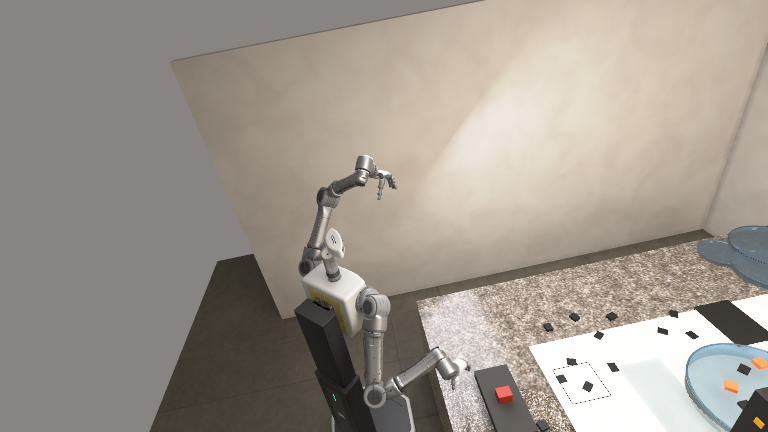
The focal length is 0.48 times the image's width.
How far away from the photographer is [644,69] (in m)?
2.87

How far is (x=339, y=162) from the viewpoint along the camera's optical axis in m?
2.93

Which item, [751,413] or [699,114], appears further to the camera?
[699,114]

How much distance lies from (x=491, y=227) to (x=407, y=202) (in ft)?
2.79

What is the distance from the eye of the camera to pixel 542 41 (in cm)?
266.3

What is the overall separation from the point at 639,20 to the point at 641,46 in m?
0.19

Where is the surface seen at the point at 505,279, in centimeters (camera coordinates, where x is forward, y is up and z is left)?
(366.0, -61.6, -117.8)

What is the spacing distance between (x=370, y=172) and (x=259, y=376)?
7.623 ft

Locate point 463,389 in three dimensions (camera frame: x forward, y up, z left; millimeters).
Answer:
(2026, -931, -427)

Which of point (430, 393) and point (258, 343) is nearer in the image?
point (430, 393)

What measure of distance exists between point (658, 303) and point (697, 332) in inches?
9.80

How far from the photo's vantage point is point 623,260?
2630 mm

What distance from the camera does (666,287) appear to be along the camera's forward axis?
237.5cm

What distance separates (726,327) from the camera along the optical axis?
80.66 inches

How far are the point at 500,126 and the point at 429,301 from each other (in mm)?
1464

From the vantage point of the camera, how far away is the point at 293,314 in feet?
12.08

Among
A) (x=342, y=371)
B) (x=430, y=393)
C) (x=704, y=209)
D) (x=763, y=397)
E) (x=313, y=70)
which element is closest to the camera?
(x=763, y=397)

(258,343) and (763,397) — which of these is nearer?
(763,397)

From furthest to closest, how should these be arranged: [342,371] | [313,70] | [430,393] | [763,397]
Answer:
[430,393] > [313,70] > [342,371] > [763,397]

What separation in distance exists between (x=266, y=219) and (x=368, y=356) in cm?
177.8

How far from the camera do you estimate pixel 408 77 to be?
8.763ft

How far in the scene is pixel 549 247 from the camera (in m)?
3.67

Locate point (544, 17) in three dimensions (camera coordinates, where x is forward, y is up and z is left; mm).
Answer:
(2583, 1358, -1098)
